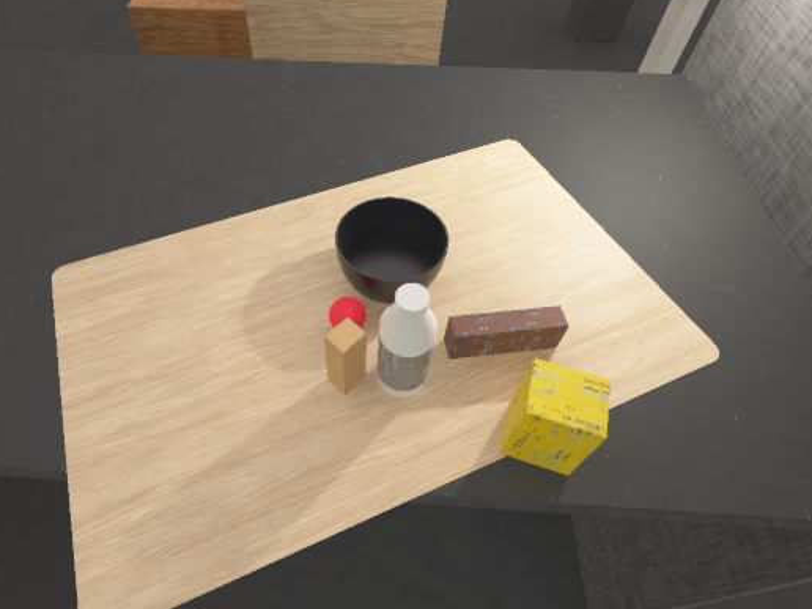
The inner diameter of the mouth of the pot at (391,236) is 0.129 metres.
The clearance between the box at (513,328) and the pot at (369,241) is 0.051 metres.
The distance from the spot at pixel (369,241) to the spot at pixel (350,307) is 0.136 metres.
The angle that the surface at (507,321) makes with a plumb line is 90 degrees.
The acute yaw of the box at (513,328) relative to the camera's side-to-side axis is 10 degrees.
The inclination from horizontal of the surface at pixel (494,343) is 90 degrees.
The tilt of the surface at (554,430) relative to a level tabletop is 89 degrees.
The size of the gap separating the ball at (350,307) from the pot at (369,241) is 0.014 metres.
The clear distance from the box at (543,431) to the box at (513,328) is 0.059 metres.
